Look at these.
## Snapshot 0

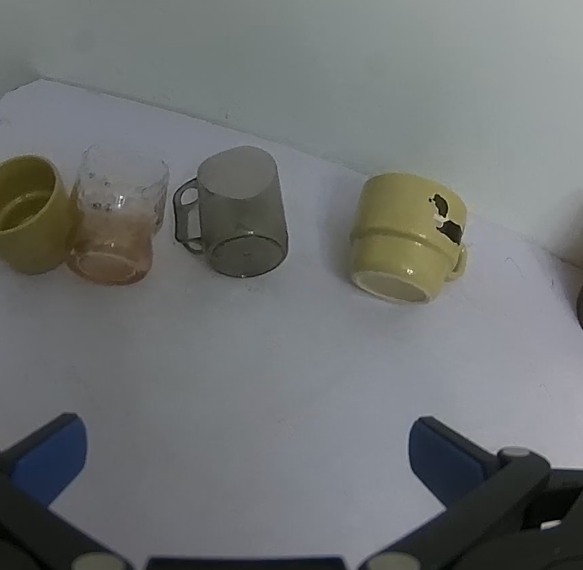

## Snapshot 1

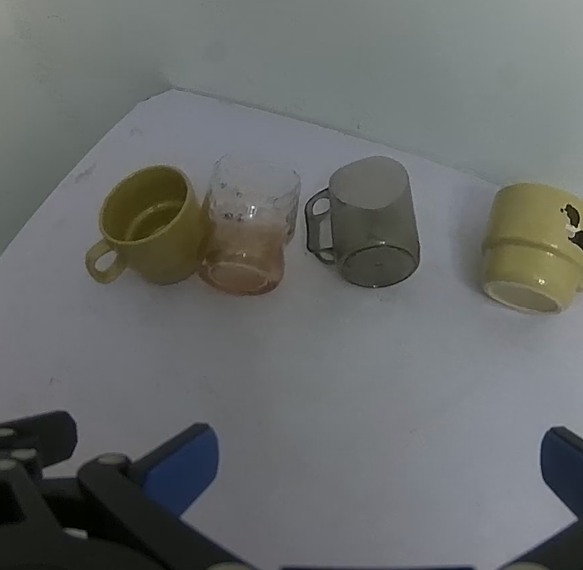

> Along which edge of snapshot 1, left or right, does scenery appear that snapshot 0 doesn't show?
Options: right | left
left
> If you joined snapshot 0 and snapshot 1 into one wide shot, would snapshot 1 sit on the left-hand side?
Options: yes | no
yes
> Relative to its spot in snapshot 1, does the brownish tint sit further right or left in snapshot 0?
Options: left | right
left
